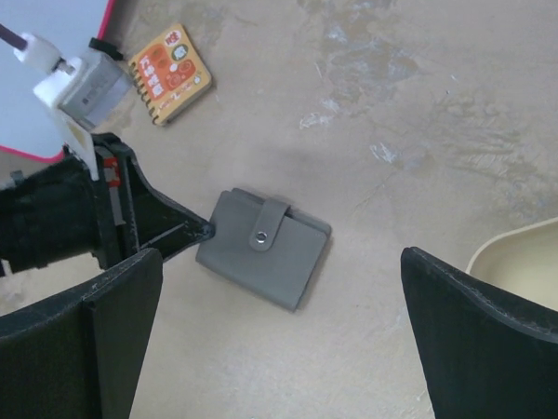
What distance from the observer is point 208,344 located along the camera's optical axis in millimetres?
382

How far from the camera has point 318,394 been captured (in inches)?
13.01

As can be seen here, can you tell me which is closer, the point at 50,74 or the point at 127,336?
the point at 127,336

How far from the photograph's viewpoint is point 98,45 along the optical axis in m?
0.485

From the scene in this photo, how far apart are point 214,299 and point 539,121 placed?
0.314m

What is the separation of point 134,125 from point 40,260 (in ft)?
0.841

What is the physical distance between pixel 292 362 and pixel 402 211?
0.158 m

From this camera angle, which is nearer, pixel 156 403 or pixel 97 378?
pixel 97 378

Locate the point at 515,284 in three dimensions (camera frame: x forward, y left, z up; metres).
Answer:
(0.287, -0.171, -0.054)

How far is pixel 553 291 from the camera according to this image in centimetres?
27.6

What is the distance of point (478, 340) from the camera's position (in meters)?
0.089

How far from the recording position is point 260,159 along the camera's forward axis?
1.304ft

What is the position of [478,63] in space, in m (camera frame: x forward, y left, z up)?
(0.328, -0.164, 0.119)

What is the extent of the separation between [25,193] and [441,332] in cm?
25.1

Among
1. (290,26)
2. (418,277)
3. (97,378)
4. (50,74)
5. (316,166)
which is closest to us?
(97,378)

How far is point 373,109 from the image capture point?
359 millimetres

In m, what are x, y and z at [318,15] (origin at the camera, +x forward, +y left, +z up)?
(0.402, -0.039, 0.193)

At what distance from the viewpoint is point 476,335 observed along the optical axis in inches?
3.54

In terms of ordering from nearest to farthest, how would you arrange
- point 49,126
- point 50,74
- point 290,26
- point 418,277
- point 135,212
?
1. point 418,277
2. point 50,74
3. point 135,212
4. point 290,26
5. point 49,126

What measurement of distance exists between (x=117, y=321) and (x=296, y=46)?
36.0cm

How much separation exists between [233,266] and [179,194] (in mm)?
110

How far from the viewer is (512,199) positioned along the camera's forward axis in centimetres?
29.8

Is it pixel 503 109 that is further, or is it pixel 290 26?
pixel 290 26
